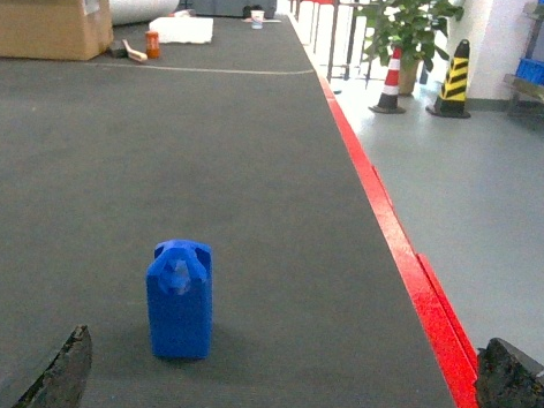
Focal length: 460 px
left-right and up-down from the gripper axis to the red edge strip at pixel 455,354 - 0.17 meters to the right; 0.22 meters down
forward distance from the gripper tips along the gripper's axis to the red edge strip at pixel 455,354 - 0.20 meters
